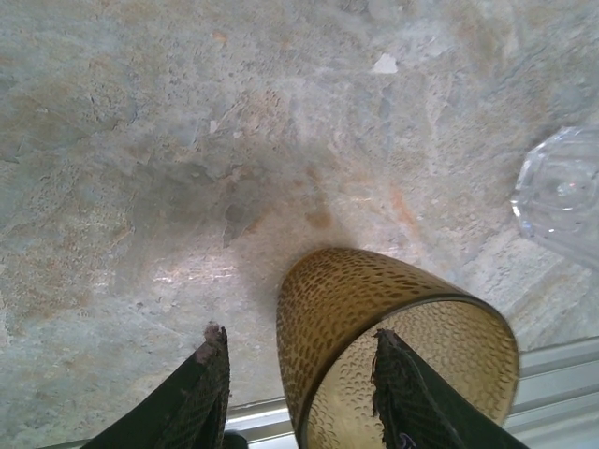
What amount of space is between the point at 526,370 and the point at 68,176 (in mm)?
280

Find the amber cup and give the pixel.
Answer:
(346, 309)

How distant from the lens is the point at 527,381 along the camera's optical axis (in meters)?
0.241

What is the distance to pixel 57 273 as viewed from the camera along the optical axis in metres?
0.141

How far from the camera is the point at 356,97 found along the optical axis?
6.14 inches

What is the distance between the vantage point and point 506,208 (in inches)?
7.70

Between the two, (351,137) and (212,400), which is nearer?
(212,400)

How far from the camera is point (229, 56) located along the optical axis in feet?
0.452

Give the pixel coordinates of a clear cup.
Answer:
(562,192)

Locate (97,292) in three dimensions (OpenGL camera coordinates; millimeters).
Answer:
(-81, -27, -147)

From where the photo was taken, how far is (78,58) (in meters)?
0.125

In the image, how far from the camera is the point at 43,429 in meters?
0.158

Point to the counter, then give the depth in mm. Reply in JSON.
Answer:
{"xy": [141, 187], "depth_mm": 142}

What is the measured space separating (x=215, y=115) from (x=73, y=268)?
82mm

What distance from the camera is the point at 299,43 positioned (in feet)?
0.470

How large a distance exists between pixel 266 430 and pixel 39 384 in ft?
0.354

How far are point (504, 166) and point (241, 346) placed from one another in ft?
0.525

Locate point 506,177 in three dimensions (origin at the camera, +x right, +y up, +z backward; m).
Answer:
(0.109, 0.026, -0.190)

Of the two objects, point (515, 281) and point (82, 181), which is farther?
point (515, 281)
